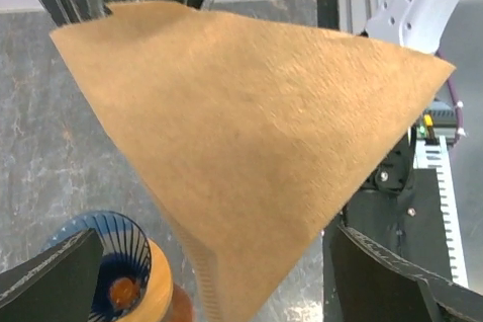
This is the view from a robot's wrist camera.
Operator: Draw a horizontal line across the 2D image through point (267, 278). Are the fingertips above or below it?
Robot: Above
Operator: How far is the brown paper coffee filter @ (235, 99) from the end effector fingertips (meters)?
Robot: About 0.060 meters
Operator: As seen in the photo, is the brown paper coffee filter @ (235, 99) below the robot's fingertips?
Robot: No
